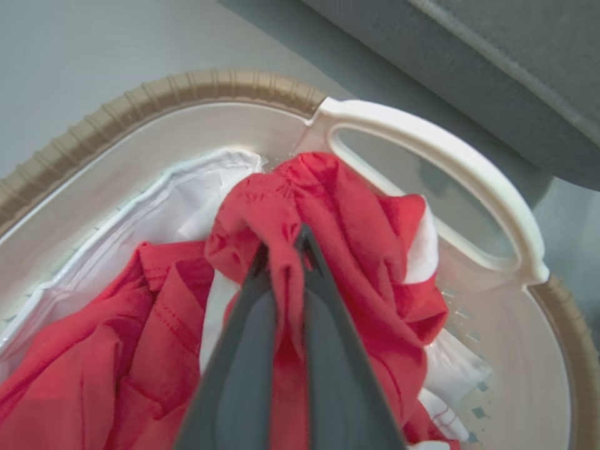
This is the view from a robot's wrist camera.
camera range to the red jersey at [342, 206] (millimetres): 117
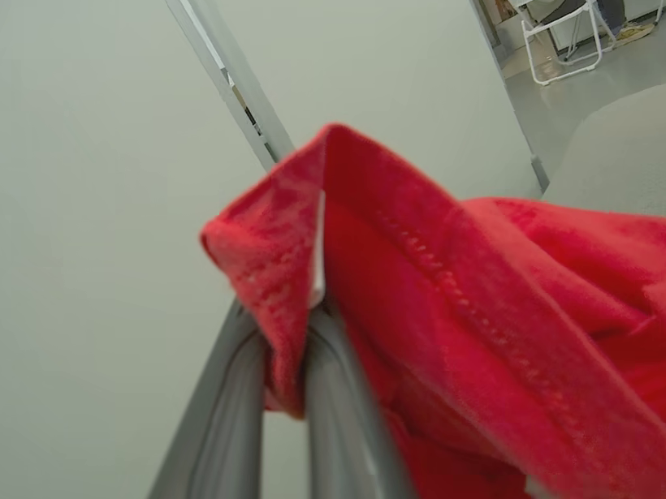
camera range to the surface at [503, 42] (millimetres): 4344
